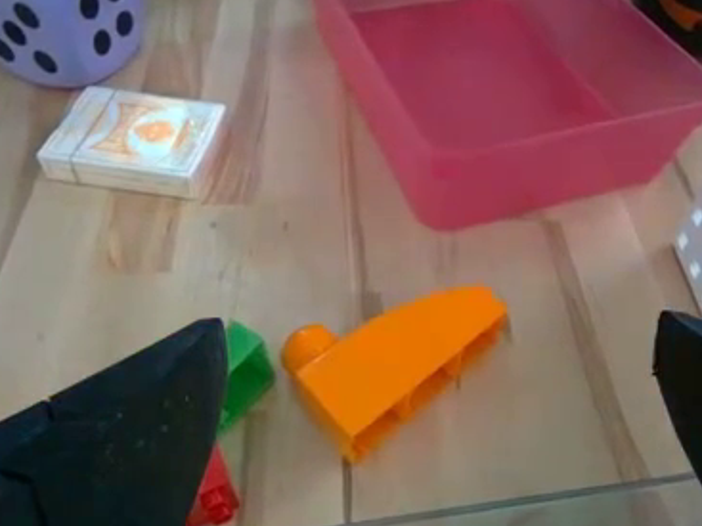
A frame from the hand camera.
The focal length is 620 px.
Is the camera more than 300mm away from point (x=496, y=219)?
Yes.
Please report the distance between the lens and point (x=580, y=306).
322mm.
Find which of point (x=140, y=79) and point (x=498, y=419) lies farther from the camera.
Point (x=140, y=79).
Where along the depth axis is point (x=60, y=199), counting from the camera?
368mm.
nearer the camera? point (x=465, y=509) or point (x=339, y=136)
Point (x=465, y=509).
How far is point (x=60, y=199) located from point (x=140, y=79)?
118mm.
